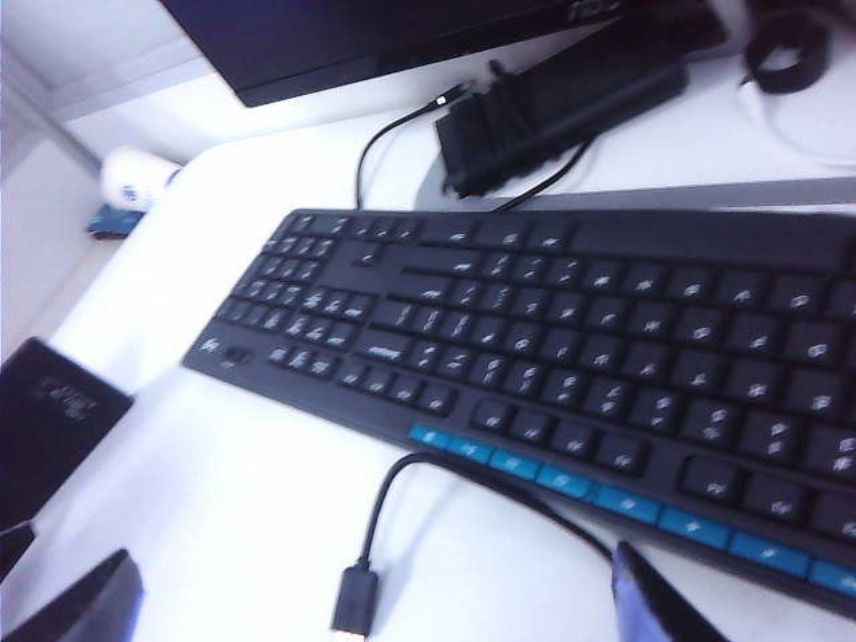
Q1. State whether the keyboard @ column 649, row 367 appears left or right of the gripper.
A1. right

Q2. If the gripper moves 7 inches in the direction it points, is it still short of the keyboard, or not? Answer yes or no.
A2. No

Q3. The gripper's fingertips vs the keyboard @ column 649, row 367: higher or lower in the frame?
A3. Lower

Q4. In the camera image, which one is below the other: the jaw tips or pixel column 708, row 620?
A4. Pixel column 708, row 620

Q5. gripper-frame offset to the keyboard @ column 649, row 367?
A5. Right 3.5 inches, down 2.3 inches and forward 5.2 inches

